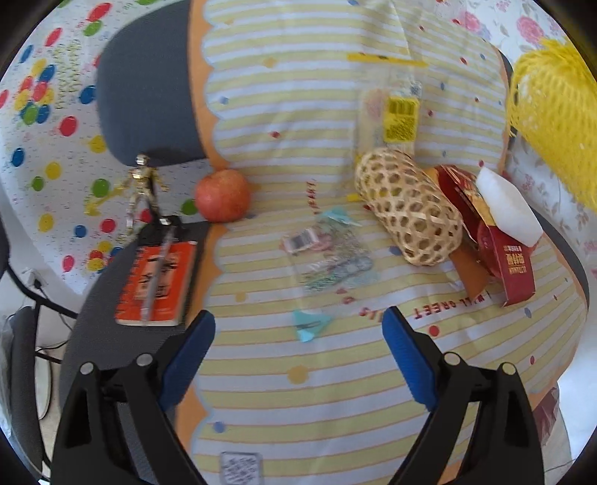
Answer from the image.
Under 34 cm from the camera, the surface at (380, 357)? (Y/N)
Y

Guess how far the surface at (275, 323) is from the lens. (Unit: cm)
about 18.5 cm

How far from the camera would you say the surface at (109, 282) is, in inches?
about 8.3 in

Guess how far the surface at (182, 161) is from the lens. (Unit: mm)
about 279 mm

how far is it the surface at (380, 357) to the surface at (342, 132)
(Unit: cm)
about 26.0 cm

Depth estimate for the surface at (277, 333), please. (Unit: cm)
about 17.8 cm

